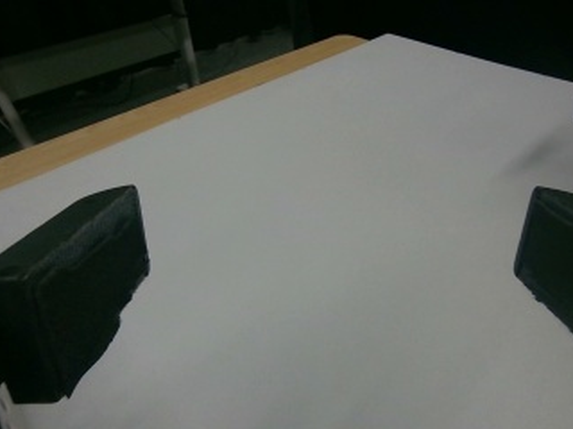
Prompt: How far does the point at (316, 231) lie from the point of view of this shot (centimetres)?
Response: 30.8 cm

Prompt: How far does the point at (398, 243) lie from the point of view of this shot (centimetres)?
Response: 29.5 cm

Prompt: How far does the point at (110, 394) lie from the point of view of this shot (centimetres)?
Response: 21.7 cm

